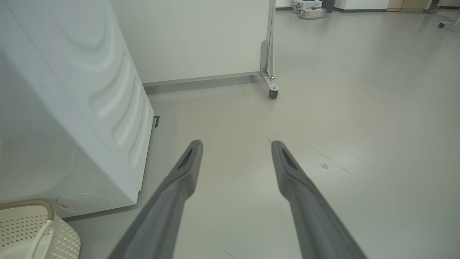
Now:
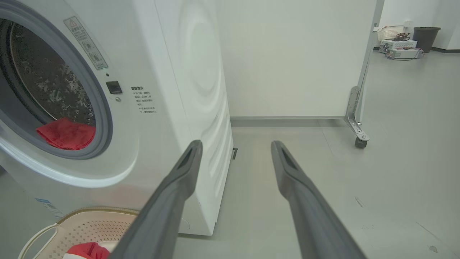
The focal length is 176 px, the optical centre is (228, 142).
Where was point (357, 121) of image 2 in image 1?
[270, 76]
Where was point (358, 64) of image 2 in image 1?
[263, 17]
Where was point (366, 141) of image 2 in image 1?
[276, 92]
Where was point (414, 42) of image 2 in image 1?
[320, 2]
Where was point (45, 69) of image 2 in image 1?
out of view
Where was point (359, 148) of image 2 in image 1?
[272, 98]
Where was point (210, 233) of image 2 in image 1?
[134, 202]
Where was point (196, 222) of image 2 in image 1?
[114, 196]
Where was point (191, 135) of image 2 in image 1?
[69, 97]
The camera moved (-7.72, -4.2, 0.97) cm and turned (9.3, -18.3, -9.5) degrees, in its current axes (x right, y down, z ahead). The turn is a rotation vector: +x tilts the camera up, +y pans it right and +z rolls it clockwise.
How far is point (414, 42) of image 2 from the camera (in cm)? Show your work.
Match in image 1: (320, 2)
Lens distortion: too large to triangulate
Depth by eye: about 225.7 cm
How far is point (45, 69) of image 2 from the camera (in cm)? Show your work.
Match in image 1: out of view, so can't triangulate
Depth by eye: about 49.0 cm
